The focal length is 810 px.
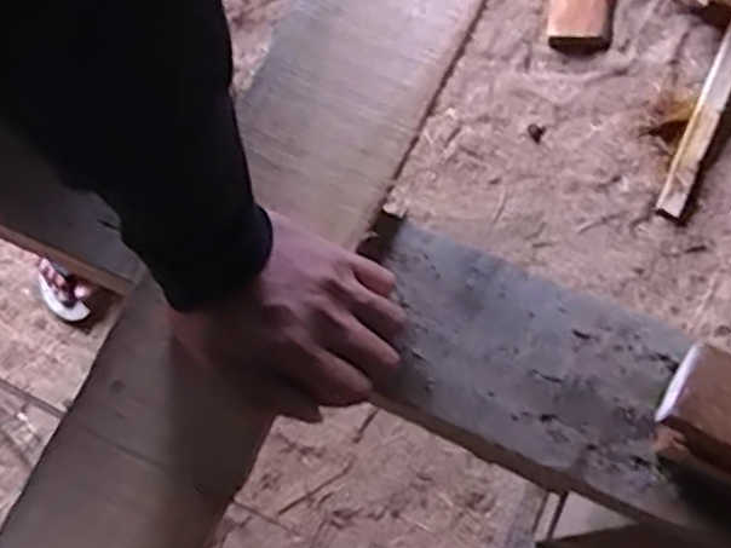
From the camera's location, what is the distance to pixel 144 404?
45.0 cm

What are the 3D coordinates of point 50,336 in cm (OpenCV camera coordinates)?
(-48.1, 9.8, 124.0)

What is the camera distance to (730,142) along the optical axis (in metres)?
1.270

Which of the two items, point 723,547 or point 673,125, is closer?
point 723,547

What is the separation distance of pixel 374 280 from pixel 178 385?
0.124 meters

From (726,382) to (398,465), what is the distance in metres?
0.815

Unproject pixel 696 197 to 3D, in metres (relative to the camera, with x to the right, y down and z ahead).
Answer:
(0.509, -0.115, 1.248)

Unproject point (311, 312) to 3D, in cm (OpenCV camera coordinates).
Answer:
(-2.8, 2.1, 42.9)

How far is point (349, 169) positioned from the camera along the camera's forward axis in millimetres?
497

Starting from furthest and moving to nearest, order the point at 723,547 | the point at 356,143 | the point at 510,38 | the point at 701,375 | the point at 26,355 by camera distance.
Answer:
the point at 510,38 > the point at 26,355 > the point at 356,143 > the point at 723,547 > the point at 701,375

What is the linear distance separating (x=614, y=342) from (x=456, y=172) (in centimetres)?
84.7

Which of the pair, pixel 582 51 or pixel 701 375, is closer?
pixel 701 375

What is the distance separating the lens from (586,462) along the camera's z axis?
1.432 feet

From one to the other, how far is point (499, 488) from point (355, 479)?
8.12 inches

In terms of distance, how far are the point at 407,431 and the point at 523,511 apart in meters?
0.199

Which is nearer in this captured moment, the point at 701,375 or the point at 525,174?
the point at 701,375

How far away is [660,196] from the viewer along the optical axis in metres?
1.240

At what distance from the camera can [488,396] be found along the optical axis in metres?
0.455

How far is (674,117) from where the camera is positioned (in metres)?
1.281

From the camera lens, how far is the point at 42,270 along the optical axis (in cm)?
124.9

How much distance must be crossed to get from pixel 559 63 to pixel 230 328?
1061mm

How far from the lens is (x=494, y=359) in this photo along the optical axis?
462 mm

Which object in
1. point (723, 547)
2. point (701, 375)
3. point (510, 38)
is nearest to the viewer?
point (701, 375)
